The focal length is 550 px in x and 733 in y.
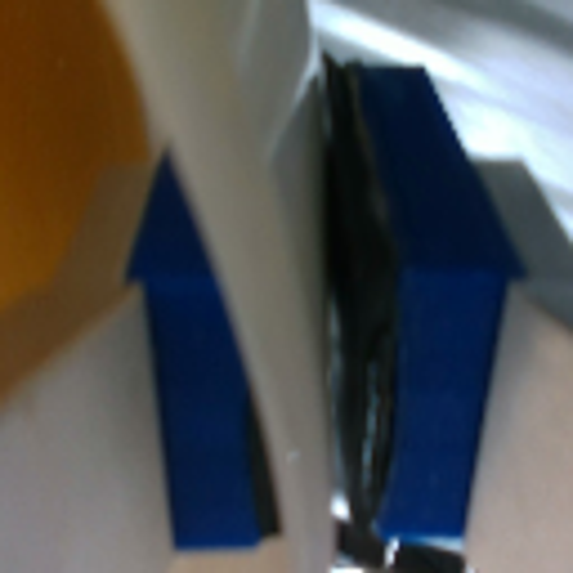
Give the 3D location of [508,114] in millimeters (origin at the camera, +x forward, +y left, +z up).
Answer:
(206, -81, 47)

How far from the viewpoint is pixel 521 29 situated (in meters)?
0.196

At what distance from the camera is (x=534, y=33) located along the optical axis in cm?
19.7

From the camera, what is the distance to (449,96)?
20.2 centimetres

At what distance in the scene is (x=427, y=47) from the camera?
197 millimetres

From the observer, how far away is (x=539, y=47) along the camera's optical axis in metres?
0.199

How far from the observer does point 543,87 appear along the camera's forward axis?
0.667 ft

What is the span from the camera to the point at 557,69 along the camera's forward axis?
20.2cm

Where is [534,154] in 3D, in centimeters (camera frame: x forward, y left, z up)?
(21.1, -9.3, 3.7)

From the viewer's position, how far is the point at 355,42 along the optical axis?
196 millimetres

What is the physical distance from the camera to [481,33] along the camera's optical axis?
196 mm

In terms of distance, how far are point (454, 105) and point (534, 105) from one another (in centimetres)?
3.0

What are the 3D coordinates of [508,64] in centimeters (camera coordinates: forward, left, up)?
(20.0, -7.9, 5.9)
